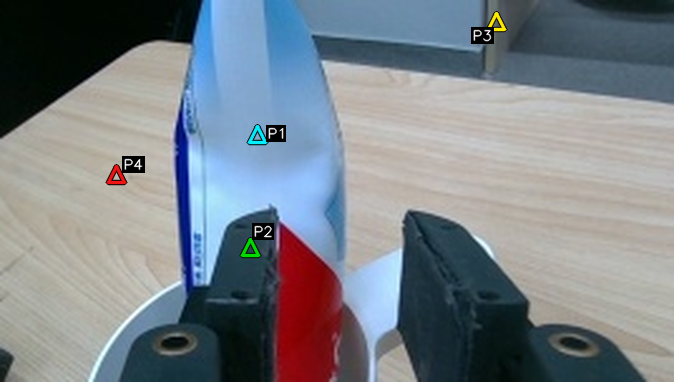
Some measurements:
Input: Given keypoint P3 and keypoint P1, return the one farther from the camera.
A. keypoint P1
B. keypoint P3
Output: B. keypoint P3
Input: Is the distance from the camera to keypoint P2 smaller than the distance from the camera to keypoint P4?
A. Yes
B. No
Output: A. Yes
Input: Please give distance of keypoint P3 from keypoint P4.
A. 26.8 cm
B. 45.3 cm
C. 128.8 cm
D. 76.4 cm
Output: C. 128.8 cm
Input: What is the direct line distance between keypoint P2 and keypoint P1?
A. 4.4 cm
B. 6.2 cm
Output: A. 4.4 cm
